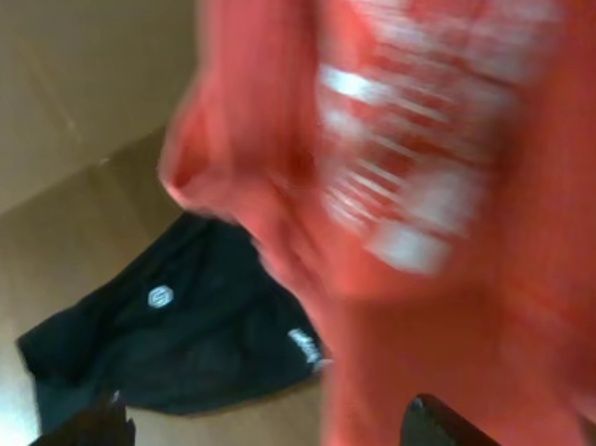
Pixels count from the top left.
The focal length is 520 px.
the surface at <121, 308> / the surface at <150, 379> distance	9.7 centimeters
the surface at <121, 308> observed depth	57.1 centimeters
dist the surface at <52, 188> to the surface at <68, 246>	17.1 centimeters
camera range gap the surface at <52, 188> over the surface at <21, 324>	21.2 centimeters
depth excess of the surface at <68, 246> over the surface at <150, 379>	20.3 centimeters
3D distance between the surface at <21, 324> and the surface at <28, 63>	37.8 centimeters
